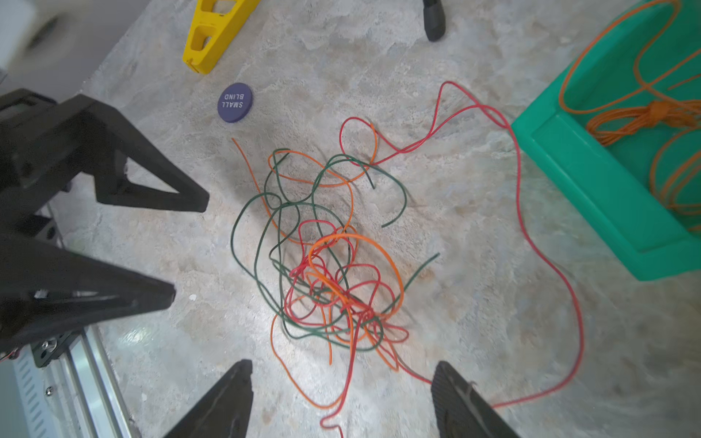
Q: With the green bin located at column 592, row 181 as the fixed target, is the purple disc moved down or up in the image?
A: Down.
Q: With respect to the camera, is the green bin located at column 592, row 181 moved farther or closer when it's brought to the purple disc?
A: Farther.
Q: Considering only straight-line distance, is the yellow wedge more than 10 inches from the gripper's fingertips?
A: Yes.
